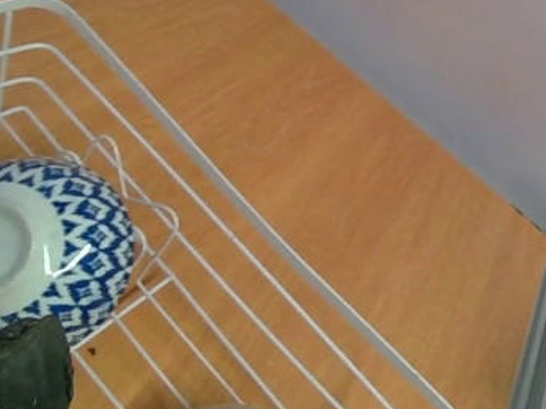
### Under 20 inches from my fingertips to the rack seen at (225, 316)? Write 1 for yes and 0 for no.
1

### Along the tool's pointing axis, how far past the tip is the blue patterned bowl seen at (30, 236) (inches)? Leave out the unit.
7.2

### Sideways move to line up with the blue patterned bowl, please. (Unit: inches) Leave out the unit. Positive means left.
6.6

